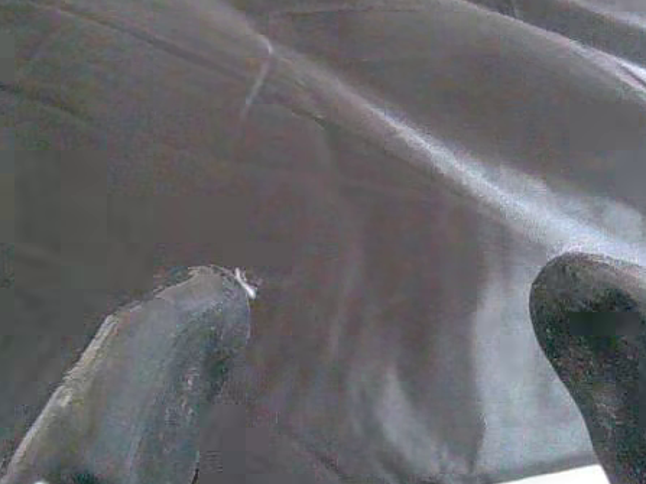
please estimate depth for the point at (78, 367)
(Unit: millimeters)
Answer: Approximately 70 mm.
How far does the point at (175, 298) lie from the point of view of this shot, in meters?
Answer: Approximately 0.080 m.
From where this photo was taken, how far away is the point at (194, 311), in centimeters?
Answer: Approximately 7.8 cm.
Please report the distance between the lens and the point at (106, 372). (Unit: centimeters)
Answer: Approximately 6.5 cm.
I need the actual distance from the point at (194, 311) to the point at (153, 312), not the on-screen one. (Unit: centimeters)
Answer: Approximately 0.5 cm.
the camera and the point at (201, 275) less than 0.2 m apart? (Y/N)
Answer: Y.
